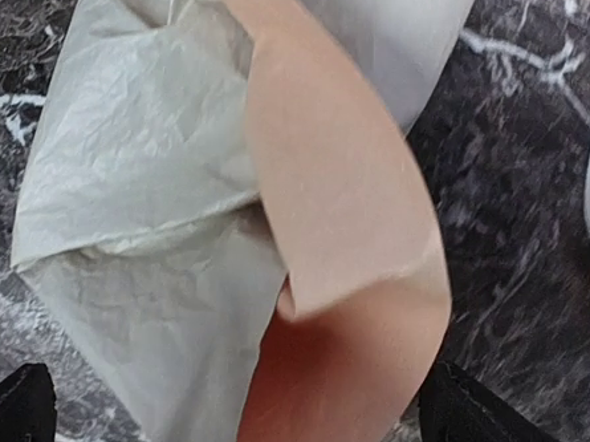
1. Calculate the end-effector-frame translation, excluding approach, that aligns the gripper with the cream paper seen at (187, 113). Measure in centimetres.
1.9 to the left, then 3.0 up
2. Is the gripper going to be short of the cream paper seen at (187, 113) even after moving 5.3 cm in the direction it points? (yes/no)
yes
